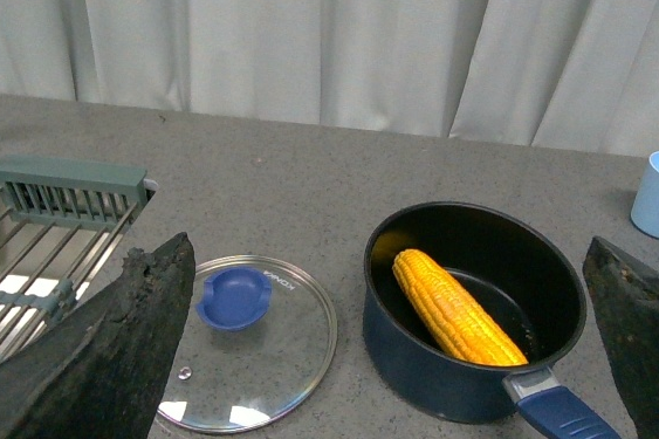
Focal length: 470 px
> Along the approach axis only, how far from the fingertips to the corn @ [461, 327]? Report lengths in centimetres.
~16.1 cm.
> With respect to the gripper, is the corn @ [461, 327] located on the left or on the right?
Right.
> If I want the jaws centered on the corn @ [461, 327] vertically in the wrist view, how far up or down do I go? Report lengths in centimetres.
21.0 cm down.
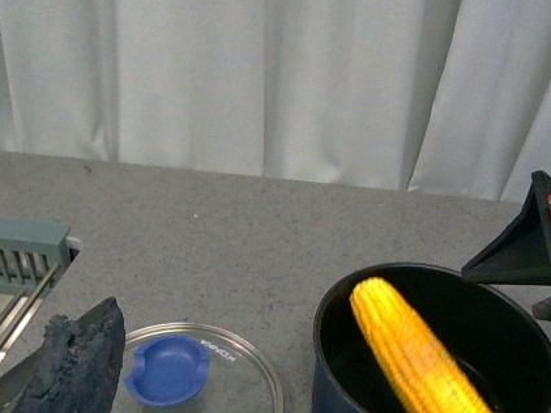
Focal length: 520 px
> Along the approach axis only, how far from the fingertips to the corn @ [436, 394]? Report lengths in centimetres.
~16.3 cm.
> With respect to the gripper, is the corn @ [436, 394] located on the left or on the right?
Right.
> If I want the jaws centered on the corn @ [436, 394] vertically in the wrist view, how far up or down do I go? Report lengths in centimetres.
20.4 cm down.
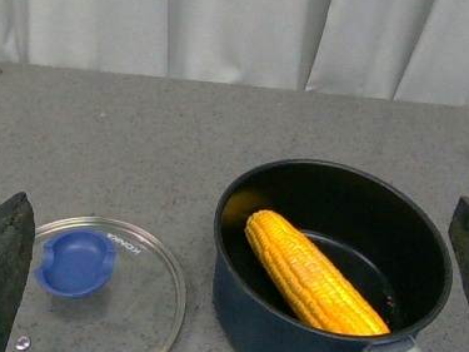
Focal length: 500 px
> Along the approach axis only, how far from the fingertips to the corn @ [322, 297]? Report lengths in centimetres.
~15.7 cm.
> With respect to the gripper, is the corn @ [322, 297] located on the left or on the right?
Right.
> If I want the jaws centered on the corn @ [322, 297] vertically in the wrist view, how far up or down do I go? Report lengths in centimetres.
21.0 cm down.
